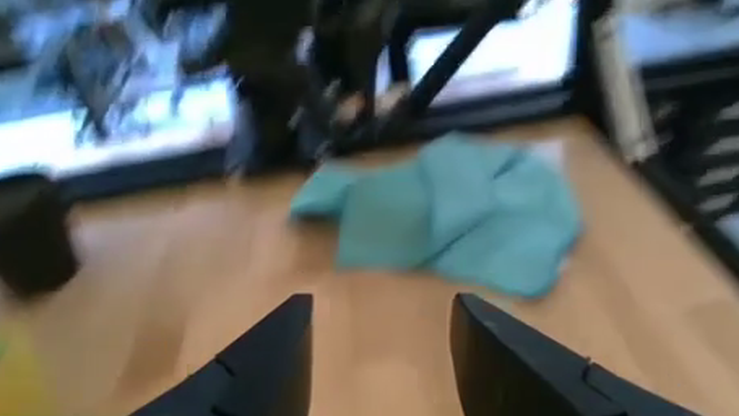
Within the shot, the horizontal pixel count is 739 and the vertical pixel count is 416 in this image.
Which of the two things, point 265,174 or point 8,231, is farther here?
point 265,174

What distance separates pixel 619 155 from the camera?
565 millimetres

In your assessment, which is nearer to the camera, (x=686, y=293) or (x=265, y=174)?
(x=686, y=293)

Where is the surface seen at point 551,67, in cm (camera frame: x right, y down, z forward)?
(23.8, -18.5, 71.9)

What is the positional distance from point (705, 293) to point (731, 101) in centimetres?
32.5

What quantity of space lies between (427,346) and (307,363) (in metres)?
0.310

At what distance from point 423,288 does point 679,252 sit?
0.680ft

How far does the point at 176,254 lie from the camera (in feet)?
1.720

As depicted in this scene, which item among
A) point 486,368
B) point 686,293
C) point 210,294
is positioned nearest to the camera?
point 486,368

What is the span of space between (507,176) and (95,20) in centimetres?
227.7

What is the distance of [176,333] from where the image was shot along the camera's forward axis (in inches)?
16.97

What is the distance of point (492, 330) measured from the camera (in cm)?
8.6

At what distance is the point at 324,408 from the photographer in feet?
1.156

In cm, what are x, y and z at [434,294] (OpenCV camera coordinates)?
(5.2, 7.1, 43.0)

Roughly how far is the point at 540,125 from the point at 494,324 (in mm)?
589

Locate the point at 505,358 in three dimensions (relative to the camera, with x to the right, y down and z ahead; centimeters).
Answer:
(2.0, 2.2, 7.8)

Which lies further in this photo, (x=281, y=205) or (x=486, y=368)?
(x=281, y=205)

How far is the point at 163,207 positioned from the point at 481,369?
0.580 metres

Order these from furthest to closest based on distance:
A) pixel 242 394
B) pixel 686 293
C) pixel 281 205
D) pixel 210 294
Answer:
pixel 281 205 > pixel 210 294 > pixel 686 293 > pixel 242 394

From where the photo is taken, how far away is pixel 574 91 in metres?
0.621

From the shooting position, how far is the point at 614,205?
1.629 feet

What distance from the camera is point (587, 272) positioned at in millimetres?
430

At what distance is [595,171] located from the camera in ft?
1.789
